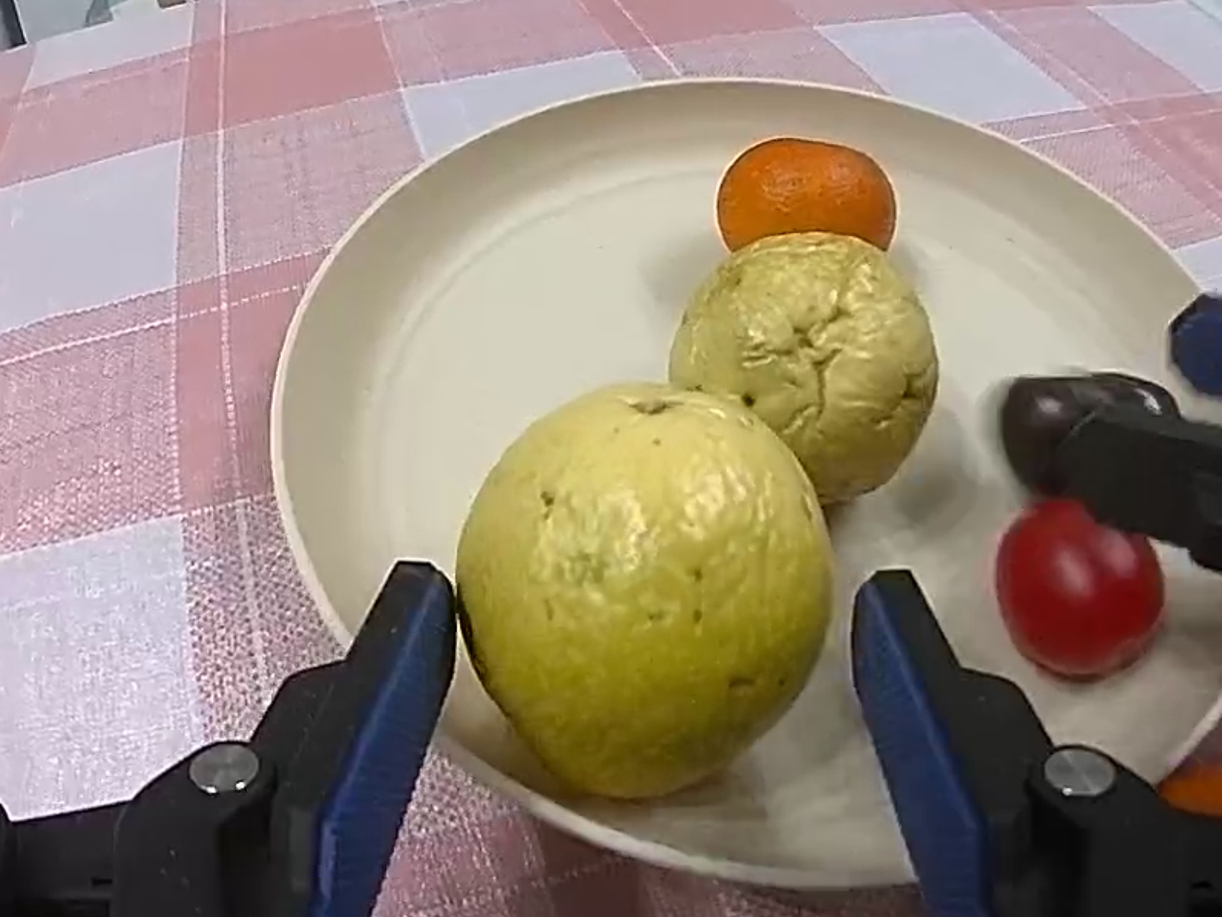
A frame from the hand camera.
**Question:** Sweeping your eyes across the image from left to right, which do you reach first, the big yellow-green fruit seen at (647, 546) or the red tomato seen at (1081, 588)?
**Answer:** The big yellow-green fruit.

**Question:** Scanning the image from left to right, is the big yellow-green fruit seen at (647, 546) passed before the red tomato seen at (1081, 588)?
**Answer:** Yes.

